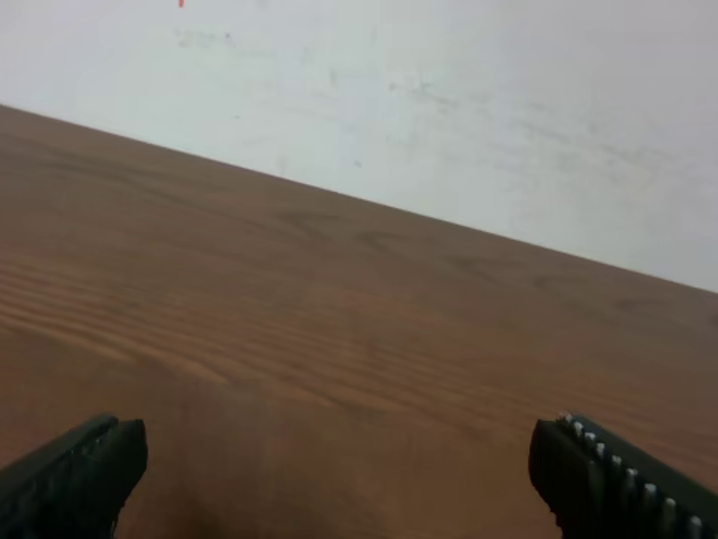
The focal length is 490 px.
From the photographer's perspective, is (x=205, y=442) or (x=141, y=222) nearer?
(x=205, y=442)

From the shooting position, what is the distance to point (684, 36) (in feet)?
1.722

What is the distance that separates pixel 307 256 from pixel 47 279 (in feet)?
0.719

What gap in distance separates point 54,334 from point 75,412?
0.068 meters

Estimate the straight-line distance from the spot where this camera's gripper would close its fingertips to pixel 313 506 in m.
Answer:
0.193

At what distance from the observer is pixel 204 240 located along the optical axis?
1.467 feet

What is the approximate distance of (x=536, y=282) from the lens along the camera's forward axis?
1.851ft

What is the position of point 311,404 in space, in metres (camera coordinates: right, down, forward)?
(-0.031, 0.089, 0.320)

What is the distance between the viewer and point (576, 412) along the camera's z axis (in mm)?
389

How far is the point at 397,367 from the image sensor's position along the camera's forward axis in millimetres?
375

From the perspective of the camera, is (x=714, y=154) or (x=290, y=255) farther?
(x=714, y=154)

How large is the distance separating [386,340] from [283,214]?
20.5 cm

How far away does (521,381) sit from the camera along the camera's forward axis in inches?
15.91

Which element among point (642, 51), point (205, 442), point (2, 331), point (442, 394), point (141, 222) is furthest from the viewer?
point (642, 51)

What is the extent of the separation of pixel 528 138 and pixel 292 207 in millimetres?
291

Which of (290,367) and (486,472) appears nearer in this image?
(486,472)

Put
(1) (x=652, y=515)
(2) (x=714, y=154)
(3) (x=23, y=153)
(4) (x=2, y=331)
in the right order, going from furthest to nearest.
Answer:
(2) (x=714, y=154), (3) (x=23, y=153), (4) (x=2, y=331), (1) (x=652, y=515)

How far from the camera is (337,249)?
502 mm

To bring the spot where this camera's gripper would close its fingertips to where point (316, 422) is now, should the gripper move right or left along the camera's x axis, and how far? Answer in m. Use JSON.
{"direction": "left", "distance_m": 0.023}

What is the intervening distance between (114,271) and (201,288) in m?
0.068

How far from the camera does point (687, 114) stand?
22.28 inches

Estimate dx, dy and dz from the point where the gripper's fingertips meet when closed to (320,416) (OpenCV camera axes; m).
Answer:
(-0.020, 0.062, 0.219)

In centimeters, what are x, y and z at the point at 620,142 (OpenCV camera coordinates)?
(30.9, -15.0, 58.3)

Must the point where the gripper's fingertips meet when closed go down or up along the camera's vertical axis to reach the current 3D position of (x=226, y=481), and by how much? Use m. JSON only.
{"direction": "down", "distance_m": 0.080}

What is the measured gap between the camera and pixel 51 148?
1.677 feet

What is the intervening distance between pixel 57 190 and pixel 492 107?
0.468 meters

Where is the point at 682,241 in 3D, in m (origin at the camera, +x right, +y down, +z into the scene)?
(0.425, -0.036, 0.649)
